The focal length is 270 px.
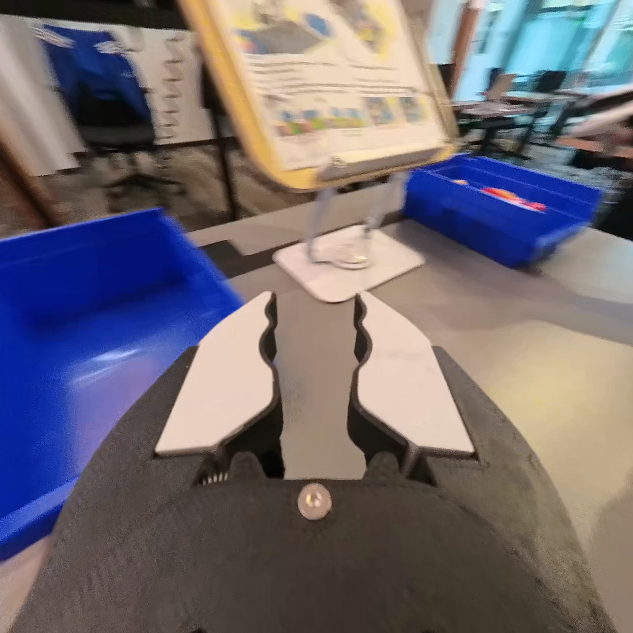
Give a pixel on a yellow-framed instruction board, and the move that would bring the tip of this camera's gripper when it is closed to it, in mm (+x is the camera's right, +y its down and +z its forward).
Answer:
(325, 85), offset (10, -251, 158)

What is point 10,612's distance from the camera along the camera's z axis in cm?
16.8

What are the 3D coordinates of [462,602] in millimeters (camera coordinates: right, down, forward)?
(21, 41, 38)

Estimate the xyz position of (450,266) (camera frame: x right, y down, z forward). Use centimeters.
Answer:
(23.5, -8.7, 46.5)

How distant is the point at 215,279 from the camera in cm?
25.5

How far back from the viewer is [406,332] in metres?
0.098

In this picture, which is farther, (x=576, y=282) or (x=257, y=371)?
(x=576, y=282)

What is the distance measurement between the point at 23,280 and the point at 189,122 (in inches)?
176.43

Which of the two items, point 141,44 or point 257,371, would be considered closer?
point 257,371

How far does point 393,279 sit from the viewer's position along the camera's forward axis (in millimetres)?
433

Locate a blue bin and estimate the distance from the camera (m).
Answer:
[85,308], 0.360 m

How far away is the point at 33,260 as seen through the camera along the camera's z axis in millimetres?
305

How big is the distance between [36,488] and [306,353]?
25.6 centimetres

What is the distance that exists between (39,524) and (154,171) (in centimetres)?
375.2

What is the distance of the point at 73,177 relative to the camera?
9.210ft

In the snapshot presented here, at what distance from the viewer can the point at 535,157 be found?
12.283 feet

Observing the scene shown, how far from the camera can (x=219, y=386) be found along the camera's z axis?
0.077 meters

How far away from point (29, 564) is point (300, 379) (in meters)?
0.235

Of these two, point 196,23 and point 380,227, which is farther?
point 380,227
